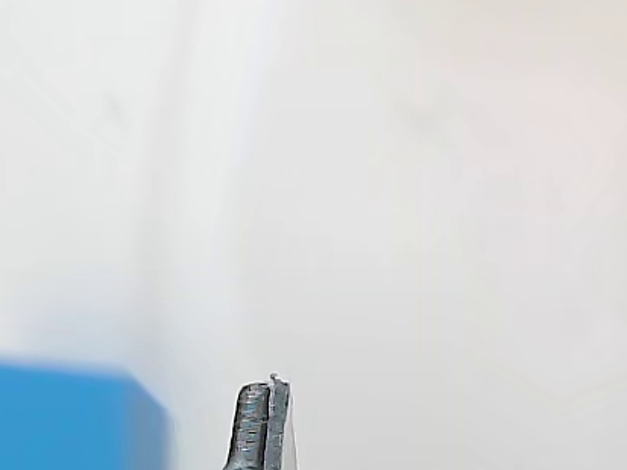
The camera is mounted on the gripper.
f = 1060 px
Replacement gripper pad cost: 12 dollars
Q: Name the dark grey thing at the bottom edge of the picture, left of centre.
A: the tip of a gripper
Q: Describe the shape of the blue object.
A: boxy, with a slanted corner
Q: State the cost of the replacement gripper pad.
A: 12 dollars
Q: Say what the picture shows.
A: A blurry, pale, mostly empty surface with part of a blue boxy object at the lower left and a dark grey, ridged gripper tip at the bottom edge.
Q: How far is the spot at (50, 458) from where the picture was taken? Reply in plain English.
A: Looks like 23.5 centimeters.
Q: how far away is the spot at pixel (439, 84) from the camera in this shot
Reply in plain English.
A: 32.3 centimeters.
